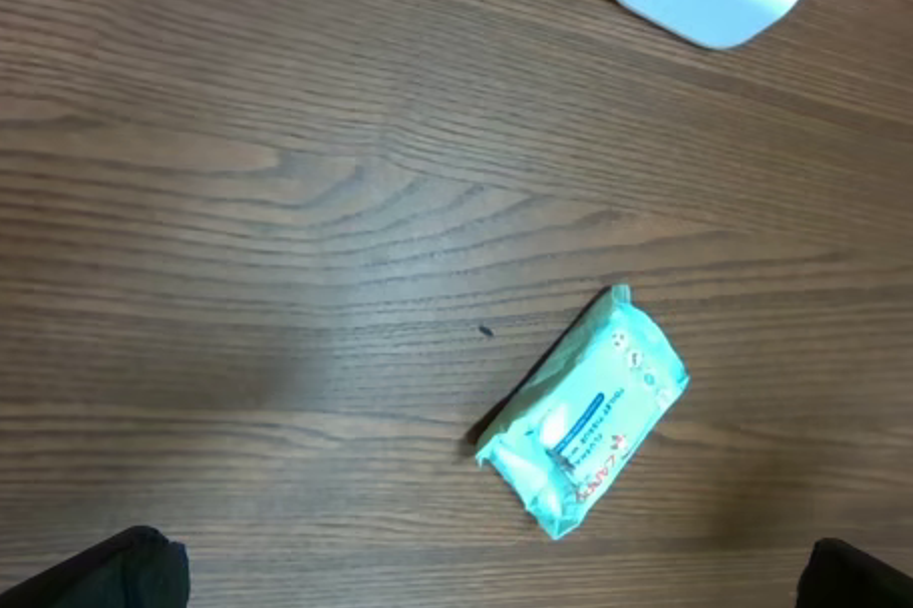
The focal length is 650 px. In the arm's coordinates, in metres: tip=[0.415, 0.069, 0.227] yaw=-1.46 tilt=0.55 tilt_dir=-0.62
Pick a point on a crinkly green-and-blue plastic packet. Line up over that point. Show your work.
Crinkly green-and-blue plastic packet: pixel (578, 416)
Going straight down, the gripper lands at: (298, 378)
Error right in the picture ≈ 0.138 m
Error up in the picture ≈ -0.021 m
Picture right, in the arm's axes = (cos(yaw), sin(yaw)) = (cos(-1.46), sin(-1.46)) = (0.111, -0.994)
Picture up, in the arm's axes = (-sin(yaw), cos(yaw)) = (0.994, 0.111)
Move = error right × picture right + error up × picture up = 0.138 × (0.111, -0.994) + (-0.021) × (0.994, 0.111) = (-0.006, -0.140) m
New position = tip + move = (0.415, 0.069) + (-0.006, -0.140) = (0.409, -0.071) m
Length of the move = √((-0.006)² + (-0.140)²) = 0.140 m
Lined up before the move (within 0.02 m)? 0.140 ≥ 0.02, so no
